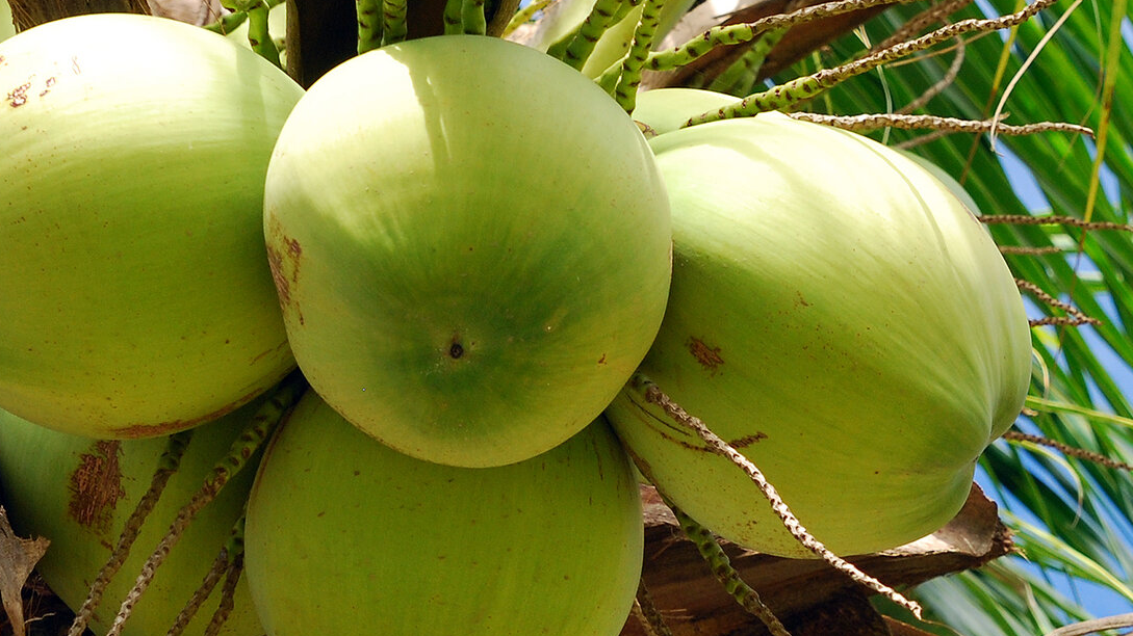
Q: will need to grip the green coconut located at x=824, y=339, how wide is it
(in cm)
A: 20
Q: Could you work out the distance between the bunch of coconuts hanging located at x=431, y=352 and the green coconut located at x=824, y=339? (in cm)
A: 19
